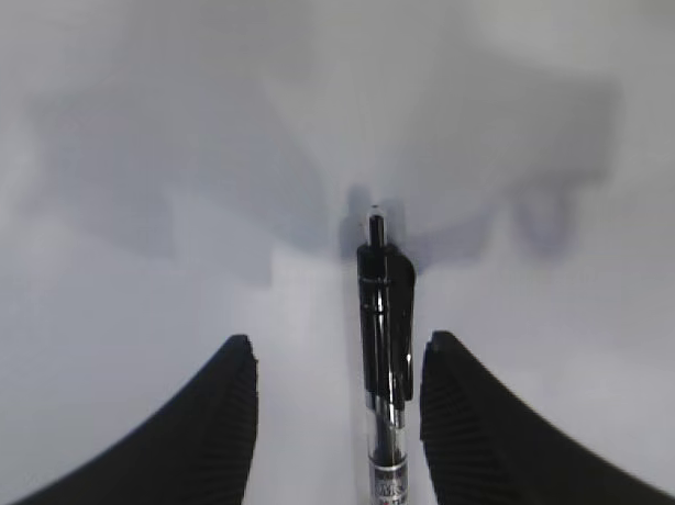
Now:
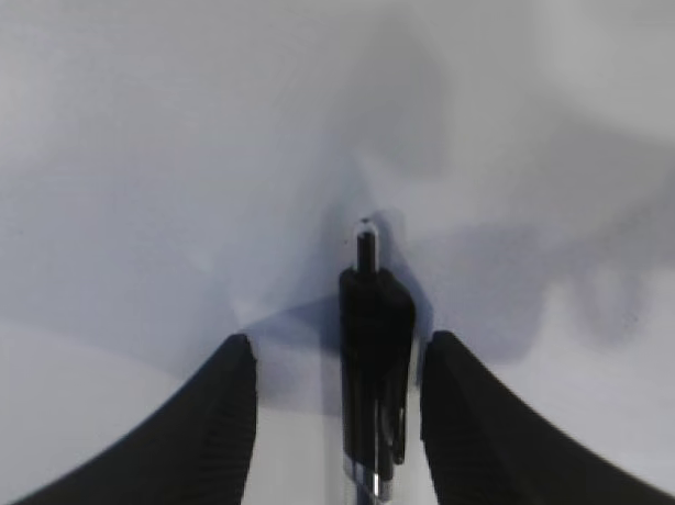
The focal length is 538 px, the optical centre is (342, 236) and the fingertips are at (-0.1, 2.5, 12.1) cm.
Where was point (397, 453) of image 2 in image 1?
[406, 391]
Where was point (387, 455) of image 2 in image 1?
[399, 388]
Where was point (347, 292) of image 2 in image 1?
[363, 261]
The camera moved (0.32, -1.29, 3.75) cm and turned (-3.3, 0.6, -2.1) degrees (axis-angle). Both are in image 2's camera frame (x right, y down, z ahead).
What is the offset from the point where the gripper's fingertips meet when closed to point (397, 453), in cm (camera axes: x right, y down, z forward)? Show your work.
In image 1: (406, 391)
Lens distortion: small
With the camera's turn undone = (406, 391) rotated by (3.3, -0.6, 2.1) degrees = (394, 360)
Parallax in y = 360 - 453 = -93 px
Pixels from centre = 360 - 236 = 124 px
Depth = (focal length × move down - pixels from centre × move ahead) / parallax = (538 × (-1.29) - 124 × 3.75) / (-93) = (-694.02 - 465) / (-93) = -1159.02 / (-93) = 12.5 cm
Right of the camera = (x - centre x) × depth / focal length = (397 - 342) × 12.5 / 538 = 1.3 cm
Down from the camera = (y - centre y) × depth / focal length = (453 - 236) × 12.5 / 538 = 5.0 cm
Offset = (right, down, depth) - fingertips = (1.3, 5.0, 12.5) - (-0.1, 2.5, 12.1) = (1.4, 2.5, 0.4) cm
If I closed now, would that point be between the fingertips? no
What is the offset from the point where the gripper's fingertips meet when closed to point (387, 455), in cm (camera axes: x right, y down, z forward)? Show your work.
In image 1: (399, 388)
Lens distortion: small
With the camera's turn undone = (399, 388) rotated by (3.3, -0.6, 2.1) degrees = (388, 357)
Parallax in y = 357 - 455 = -98 px
Pixels from centre = 357 - 236 = 121 px
Depth = (focal length × move down - pixels from centre × move ahead) / parallax = (538 × (-1.29) - 121 × 3.75) / (-98) = (-694.02 - 453.75) / (-98) = -1147.77 / (-98) = 11.7 cm
Right of the camera = (x - centre x) × depth / focal length = (387 - 342) × 11.7 / 538 = 1.0 cm
Down from the camera = (y - centre y) × depth / focal length = (455 - 236) × 11.7 / 538 = 4.8 cm
Offset = (right, down, depth) - fingertips = (1.0, 4.8, 11.7) - (-0.1, 2.5, 12.1) = (1.1, 2.3, -0.4) cm
If I closed now, would that point be between the fingertips? no
